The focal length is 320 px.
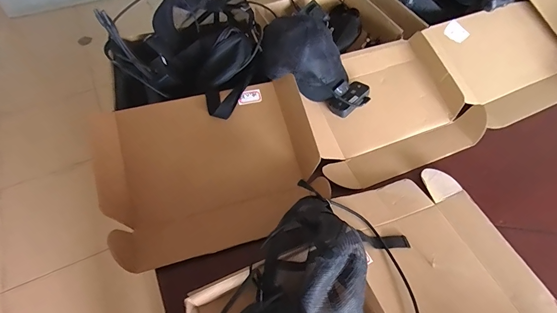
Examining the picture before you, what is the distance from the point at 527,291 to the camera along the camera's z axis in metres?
0.57

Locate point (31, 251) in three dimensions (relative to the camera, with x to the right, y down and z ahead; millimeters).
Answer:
(-964, 372, 1260)

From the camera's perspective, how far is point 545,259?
2.060 ft

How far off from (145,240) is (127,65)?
38.7 centimetres

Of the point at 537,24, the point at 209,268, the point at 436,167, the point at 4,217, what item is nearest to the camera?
the point at 209,268

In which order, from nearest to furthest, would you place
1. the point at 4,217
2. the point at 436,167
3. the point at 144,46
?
the point at 436,167, the point at 144,46, the point at 4,217

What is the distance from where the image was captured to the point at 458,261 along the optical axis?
598mm

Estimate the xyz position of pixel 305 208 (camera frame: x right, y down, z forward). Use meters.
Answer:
(0.044, 0.084, 0.519)

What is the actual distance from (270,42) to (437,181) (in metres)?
0.48

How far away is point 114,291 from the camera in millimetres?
1283

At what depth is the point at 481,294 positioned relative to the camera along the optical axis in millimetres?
565

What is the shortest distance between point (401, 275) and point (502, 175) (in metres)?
0.38

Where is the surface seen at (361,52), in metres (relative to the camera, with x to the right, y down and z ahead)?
(0.217, -0.272, 0.845)

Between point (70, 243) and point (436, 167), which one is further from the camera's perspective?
point (70, 243)

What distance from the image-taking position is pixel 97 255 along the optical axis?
1.30 metres

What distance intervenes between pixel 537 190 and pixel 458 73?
1.138ft

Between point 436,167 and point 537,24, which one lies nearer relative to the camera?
point 436,167

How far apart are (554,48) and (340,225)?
0.97 meters

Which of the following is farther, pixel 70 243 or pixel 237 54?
pixel 70 243

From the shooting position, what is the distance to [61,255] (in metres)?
1.28

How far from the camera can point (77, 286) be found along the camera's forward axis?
49.88 inches

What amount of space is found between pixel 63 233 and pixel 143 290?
39.3cm

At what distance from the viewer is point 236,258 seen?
1.950ft
